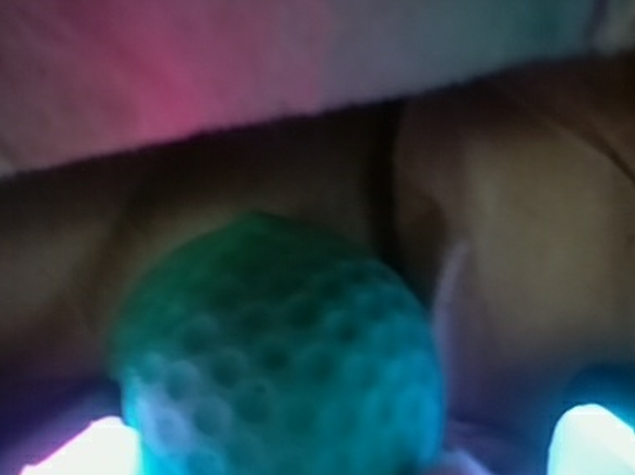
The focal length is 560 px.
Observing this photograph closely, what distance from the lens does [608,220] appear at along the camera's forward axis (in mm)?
89

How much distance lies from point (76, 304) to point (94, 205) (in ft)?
0.047

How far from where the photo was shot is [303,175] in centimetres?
8.4

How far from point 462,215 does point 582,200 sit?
21 millimetres

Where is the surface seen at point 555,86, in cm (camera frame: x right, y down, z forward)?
(3.8, -2.4, 8.7)

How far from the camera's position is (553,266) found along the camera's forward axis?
8.8cm

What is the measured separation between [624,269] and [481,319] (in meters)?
0.027

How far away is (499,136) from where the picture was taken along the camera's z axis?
0.087 metres

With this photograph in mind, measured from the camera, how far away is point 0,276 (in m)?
0.076

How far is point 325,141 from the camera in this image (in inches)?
3.33

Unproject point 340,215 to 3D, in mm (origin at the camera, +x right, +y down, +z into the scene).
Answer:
(3, -3, 85)

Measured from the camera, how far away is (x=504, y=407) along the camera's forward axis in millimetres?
85

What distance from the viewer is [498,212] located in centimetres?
8.7

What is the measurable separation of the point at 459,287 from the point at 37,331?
0.062 metres
